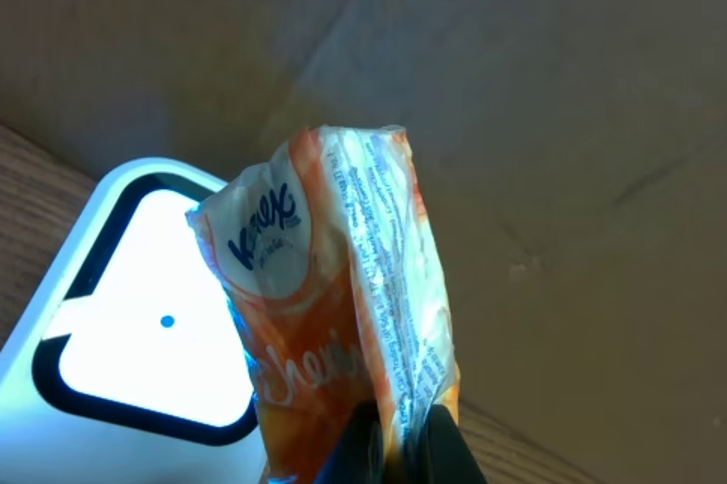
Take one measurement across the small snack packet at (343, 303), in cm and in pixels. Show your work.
Real size: about 4.5 cm
Edges: (241, 334), (442, 274)
Size in pixels = sqrt((442 - 241)^2 + (334 - 274)^2) = 210 px
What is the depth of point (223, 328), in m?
0.175
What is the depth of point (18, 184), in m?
0.228
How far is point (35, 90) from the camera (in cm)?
23.0
